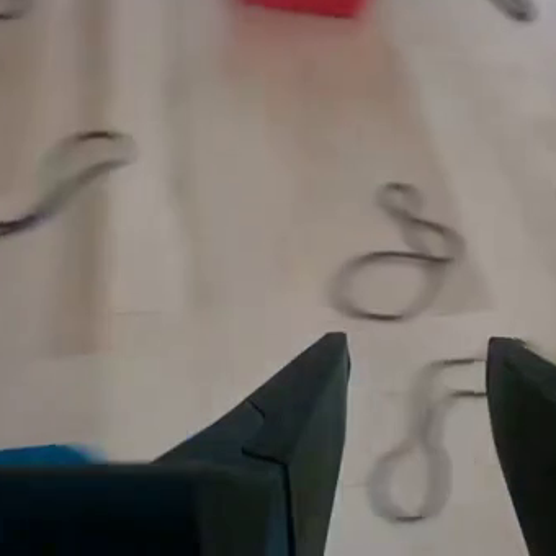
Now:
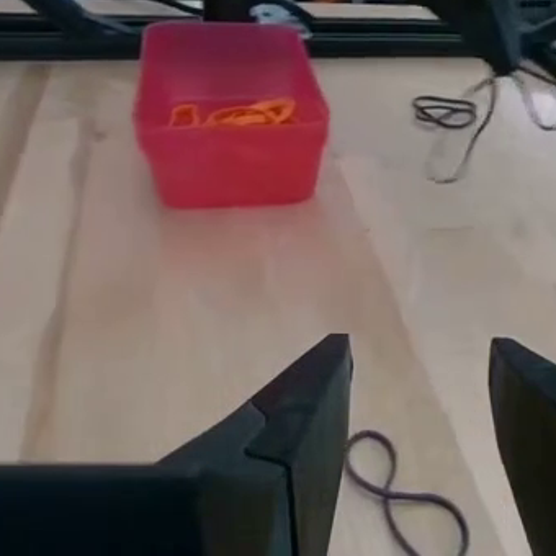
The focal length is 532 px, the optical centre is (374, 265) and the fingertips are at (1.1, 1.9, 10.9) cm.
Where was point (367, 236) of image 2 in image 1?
[403, 56]
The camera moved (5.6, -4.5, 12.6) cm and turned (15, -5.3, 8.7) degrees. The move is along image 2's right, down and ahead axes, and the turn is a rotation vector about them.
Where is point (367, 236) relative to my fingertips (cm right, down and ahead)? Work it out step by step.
Same point in image 1: (403, 56)
Lens distortion: small
Corrected for the turn = (403, 56) rotated by (-15, 5.3, -8.7) degrees = (429, 198)
Parallax in x = 429 - 367 = 62 px
Pixels from centre = 429 - 374 = 55 px
Depth = (focal length · move right - pixels from centre · move ahead) / parallax = (532 · 5.6 - 55 · 12.6) / 62 = (2979.2 - 693) / 62 = 2286.2 / 62 = 36.9 cm
Right of the camera = (x - centre x) · depth / focal length = (367 - 374) · 36.9 / 532 = -0.5 cm
Down from the camera = (y - centre y) · depth / focal length = (236 - 265) · 36.9 / 532 = -2.0 cm
From the fingertips = (right, down, depth) - fingertips = (-0.5, -2.0, 36.9) - (1.1, 1.9, 10.9) = (-1.6, -3.9, 26.0) cm
Between the fingers? no
